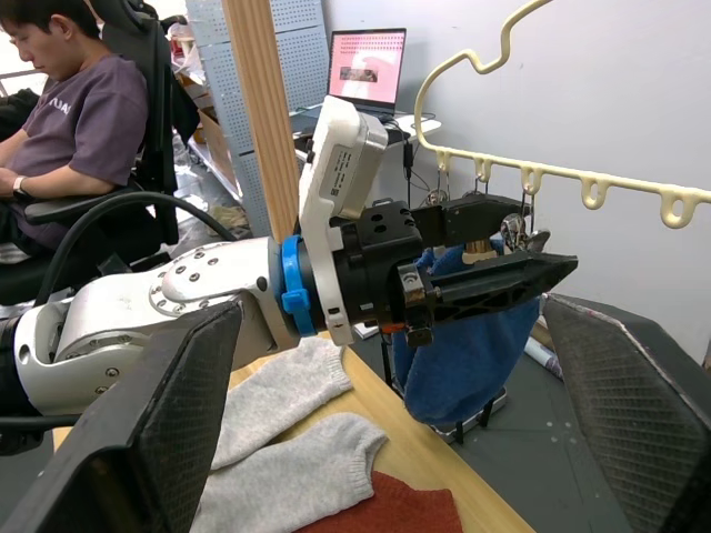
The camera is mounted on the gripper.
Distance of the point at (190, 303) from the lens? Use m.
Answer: approx. 0.199 m
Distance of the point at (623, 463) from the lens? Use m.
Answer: approx. 0.075 m
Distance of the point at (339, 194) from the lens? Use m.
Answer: approx. 0.193 m
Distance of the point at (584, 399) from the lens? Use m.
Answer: approx. 0.088 m
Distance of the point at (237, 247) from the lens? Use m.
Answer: approx. 0.223 m
